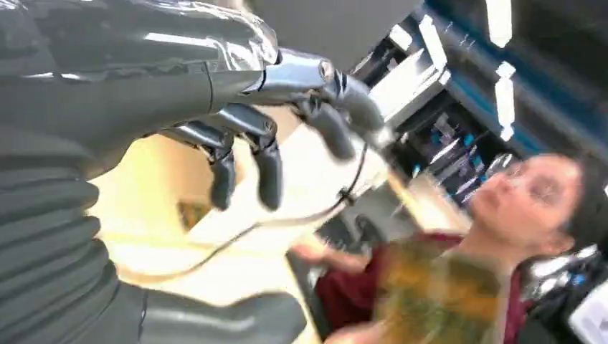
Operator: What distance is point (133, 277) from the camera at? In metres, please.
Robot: About 0.319 metres from the camera.
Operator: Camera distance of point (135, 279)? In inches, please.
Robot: That's 12.6 inches.
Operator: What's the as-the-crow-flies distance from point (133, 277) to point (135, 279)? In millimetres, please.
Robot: It's about 3 millimetres.
